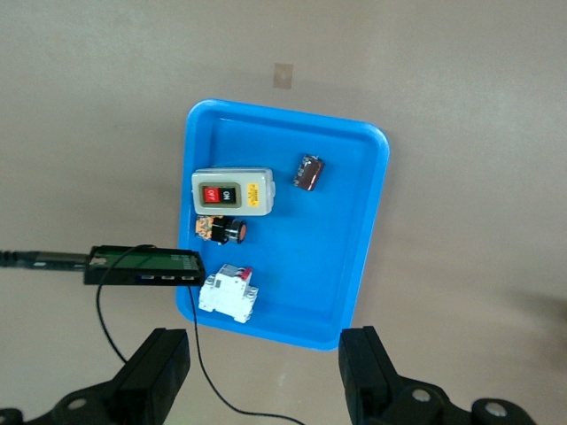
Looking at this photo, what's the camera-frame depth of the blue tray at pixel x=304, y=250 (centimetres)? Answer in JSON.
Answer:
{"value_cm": 50.1}
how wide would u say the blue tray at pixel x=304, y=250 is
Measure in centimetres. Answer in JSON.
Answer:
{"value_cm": 26.1}
